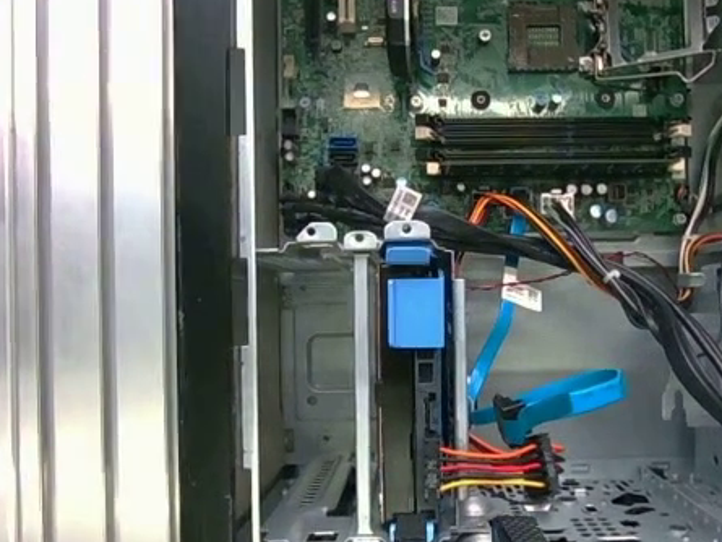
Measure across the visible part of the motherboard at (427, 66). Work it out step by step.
Actual size ≈ 24.2 cm
Edges: (283, 65), (697, 68)
Size in the image = √((697 - 283)² + (68 - 65)²) = 414 px
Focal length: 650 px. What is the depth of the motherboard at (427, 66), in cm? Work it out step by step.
Distance = focal length × actual size / size in the image = 650 × 24.2 / 414 = 38.0 cm
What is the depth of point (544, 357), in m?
0.403
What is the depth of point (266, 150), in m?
0.355
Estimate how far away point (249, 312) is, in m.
0.234
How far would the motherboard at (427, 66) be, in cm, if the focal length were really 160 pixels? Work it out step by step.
Distance = focal length × actual size / size in the image = 160 × 24.2 / 414 = 9.4 cm
